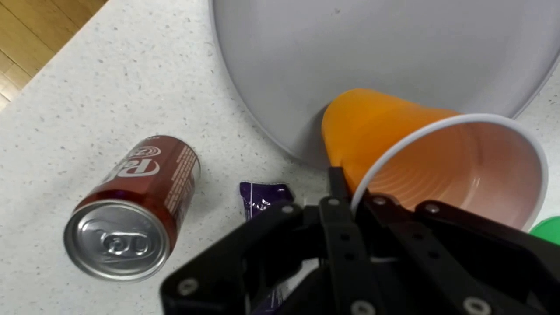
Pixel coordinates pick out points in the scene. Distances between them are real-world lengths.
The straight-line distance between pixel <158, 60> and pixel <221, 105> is 2.2 in.
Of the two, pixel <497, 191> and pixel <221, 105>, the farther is pixel <221, 105>.
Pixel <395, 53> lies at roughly 9.6 in from the camera.
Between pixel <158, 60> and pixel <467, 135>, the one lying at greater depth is pixel <158, 60>.
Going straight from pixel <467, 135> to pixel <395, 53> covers 3.9 in.
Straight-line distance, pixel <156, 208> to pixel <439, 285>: 5.6 in.
